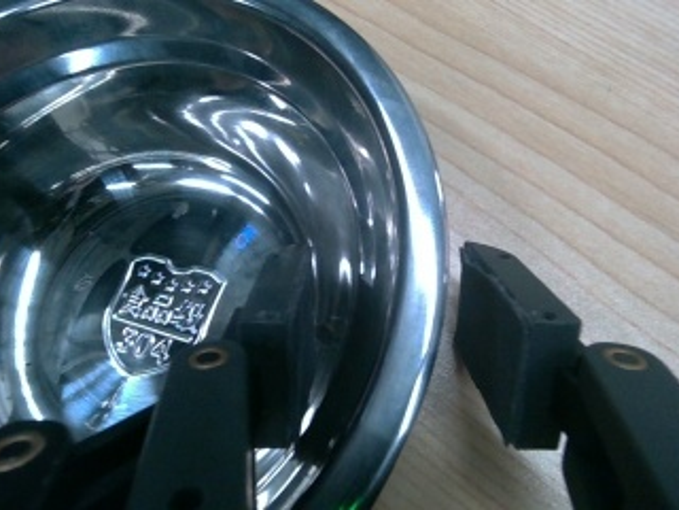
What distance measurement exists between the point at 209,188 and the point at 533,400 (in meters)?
0.08

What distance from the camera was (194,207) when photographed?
0.11m

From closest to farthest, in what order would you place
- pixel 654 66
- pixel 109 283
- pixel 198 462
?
pixel 198 462, pixel 109 283, pixel 654 66

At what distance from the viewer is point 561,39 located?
0.460 feet

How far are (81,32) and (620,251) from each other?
0.13m

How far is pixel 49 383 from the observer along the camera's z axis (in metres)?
0.10

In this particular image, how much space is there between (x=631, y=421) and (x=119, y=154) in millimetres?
117

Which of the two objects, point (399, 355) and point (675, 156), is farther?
point (675, 156)

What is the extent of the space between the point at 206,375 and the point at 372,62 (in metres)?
0.06

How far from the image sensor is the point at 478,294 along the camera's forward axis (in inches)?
3.24

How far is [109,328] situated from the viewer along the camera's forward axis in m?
0.10

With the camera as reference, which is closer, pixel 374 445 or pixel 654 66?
pixel 374 445

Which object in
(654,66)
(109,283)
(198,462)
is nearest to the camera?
(198,462)

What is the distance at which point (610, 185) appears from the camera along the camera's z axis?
0.12m

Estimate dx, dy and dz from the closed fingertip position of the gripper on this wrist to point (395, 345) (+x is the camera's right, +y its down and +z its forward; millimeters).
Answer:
(-3, 6, -49)

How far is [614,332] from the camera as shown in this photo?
106 millimetres

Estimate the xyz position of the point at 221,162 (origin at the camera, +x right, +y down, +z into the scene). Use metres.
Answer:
(-0.029, -0.022, 0.113)

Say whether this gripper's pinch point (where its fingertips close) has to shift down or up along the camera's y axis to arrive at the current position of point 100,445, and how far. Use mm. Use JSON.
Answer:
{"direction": "down", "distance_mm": 18}

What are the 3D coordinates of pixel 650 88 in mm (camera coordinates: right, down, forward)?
(89, -48, 130)

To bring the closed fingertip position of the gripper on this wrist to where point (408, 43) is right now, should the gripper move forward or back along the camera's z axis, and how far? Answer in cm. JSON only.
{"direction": "forward", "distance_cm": 3.4}

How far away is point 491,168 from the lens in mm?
126

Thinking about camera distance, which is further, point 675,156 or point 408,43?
point 408,43

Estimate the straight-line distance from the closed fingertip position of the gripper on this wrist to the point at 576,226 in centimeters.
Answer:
5.2

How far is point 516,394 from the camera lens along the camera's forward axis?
2.73 inches

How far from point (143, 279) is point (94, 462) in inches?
2.09

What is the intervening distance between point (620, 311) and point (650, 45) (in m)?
0.09

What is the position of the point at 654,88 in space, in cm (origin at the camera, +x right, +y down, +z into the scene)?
(9.0, -4.8, 12.9)
